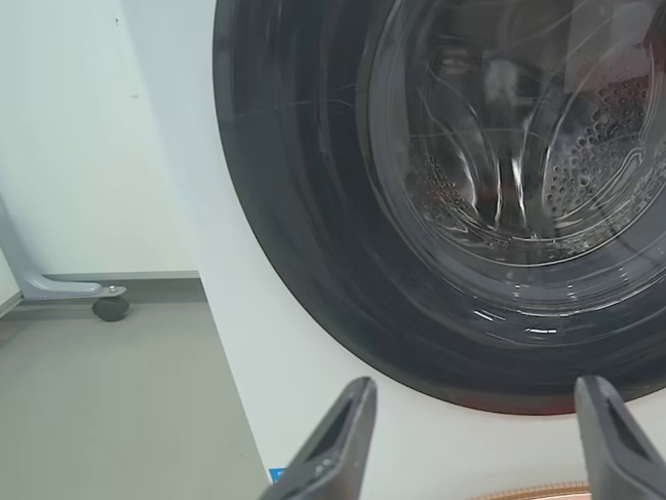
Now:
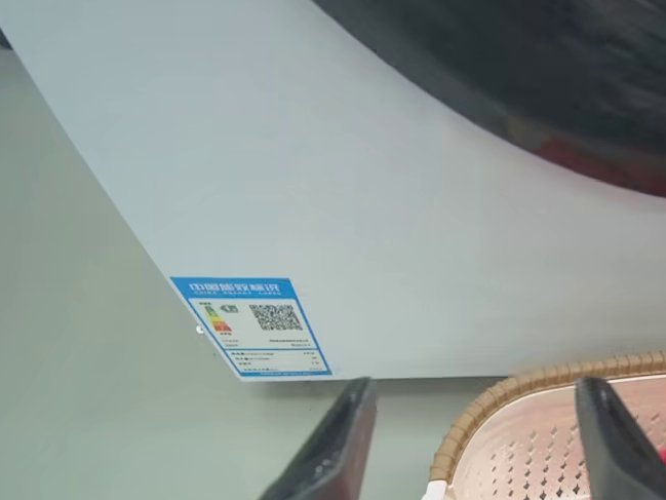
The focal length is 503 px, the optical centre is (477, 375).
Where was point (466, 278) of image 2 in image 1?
[471, 428]
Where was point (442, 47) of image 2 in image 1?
[461, 342]
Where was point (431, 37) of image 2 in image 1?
[457, 339]
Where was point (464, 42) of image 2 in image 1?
[469, 340]
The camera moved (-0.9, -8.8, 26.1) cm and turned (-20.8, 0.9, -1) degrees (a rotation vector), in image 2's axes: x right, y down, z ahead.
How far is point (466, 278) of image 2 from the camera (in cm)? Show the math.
Match in image 1: (471, 428)
Lens distortion: small
Without the rotation = (471, 428) rotated by (20.8, -0.9, 1) degrees = (463, 242)
Disparity in y = 242 - 278 = -36 px
Pixels from centre = 242 - 375 = -133 px
Depth = (focal length × move down - pixels from centre × move ahead) / disparity = (503 × (-8.8) - (-133) × 26.1) / (-36) = (-4426.4 - (-3471.3)) / (-36) = -955.1 / (-36) = 26.5 cm
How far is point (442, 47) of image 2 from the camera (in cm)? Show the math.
Match in image 1: (461, 342)
Lens distortion: small
Without the rotation = (461, 342) rotated by (20.8, -0.9, 1) degrees = (453, 145)
Disparity in y = 145 - 47 = 98 px
Pixels from centre = 145 - 375 = -230 px
Depth = (focal length × move down - pixels from centre × move ahead) / disparity = (503 × (-8.8) - (-230) × 26.1) / 98 = (-4426.4 - (-6003)) / 98 = 1576.6 / 98 = 16.1 cm
